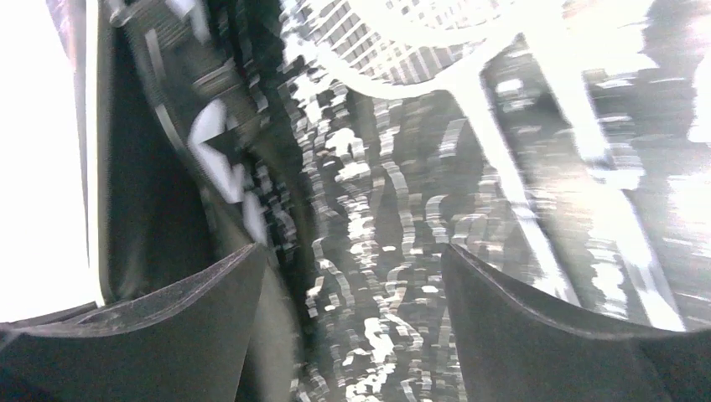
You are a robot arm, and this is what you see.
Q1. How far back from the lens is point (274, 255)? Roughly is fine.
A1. 412 mm

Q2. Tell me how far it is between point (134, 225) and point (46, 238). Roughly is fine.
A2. 491 mm

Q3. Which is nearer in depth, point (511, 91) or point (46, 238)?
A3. point (511, 91)

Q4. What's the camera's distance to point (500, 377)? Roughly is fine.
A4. 90 mm

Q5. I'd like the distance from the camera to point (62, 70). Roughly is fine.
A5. 599 mm

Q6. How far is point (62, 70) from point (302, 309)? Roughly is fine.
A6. 576 mm

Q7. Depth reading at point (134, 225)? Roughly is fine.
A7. 279 mm

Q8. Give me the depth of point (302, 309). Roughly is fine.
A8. 437 mm

